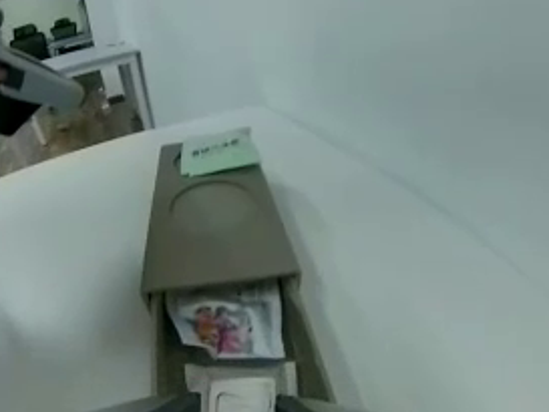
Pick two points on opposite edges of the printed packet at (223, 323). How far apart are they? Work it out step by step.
True size ≈ 8.3 cm
Edges: (174, 326), (283, 321)
Size in pixels = √((283 − 174)² + (326 − 321)²) = 109 px
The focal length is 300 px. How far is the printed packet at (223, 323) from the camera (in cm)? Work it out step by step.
Distance = focal length × true size / size in pixels = 300 × 8.3 / 109 = 22.8 cm
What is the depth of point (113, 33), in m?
2.392
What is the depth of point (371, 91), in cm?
39.6
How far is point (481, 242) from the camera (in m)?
0.319
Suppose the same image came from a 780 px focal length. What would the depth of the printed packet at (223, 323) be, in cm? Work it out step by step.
Distance = focal length × true size / size in pixels = 780 × 8.3 / 109 = 59.4 cm
